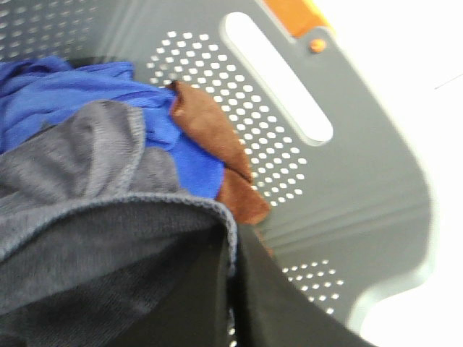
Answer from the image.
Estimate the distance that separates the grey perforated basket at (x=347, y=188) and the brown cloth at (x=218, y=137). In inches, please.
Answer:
4.2 inches.
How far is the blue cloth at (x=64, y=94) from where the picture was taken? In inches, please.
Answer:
10.0 inches.
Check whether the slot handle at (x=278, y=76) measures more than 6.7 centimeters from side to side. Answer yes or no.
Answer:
No.
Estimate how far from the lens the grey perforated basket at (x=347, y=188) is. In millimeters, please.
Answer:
263 millimeters.
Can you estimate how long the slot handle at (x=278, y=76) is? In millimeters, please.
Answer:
116 millimeters.
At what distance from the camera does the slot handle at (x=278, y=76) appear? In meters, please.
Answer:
0.260 meters.
